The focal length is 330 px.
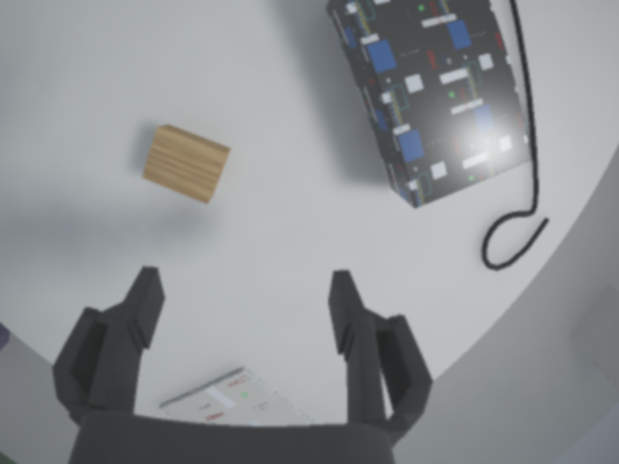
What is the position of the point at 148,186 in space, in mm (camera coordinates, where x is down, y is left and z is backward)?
(-34, 124, -231)

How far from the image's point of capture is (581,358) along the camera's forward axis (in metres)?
1.627

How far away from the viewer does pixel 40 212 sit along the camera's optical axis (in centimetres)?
22.9

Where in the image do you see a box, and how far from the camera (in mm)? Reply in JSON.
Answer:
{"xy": [432, 77], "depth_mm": 169}

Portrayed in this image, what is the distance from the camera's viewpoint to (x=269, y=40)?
0.199 metres

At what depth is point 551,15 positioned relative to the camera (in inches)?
7.79

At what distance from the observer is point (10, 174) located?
0.211 metres

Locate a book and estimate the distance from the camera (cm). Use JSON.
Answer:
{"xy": [236, 402], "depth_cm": 31.6}

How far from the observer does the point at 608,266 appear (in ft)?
4.377

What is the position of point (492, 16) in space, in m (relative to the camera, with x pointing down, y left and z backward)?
(-0.132, -0.122, -0.156)

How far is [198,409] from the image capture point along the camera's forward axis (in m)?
0.319

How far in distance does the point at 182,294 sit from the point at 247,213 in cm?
9.7

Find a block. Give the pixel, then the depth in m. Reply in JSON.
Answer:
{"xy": [185, 162], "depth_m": 0.203}

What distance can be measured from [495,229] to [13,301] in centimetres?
51.1

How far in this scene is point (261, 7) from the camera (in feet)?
0.619

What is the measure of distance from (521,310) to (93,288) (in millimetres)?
1664

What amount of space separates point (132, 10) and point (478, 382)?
1957 mm
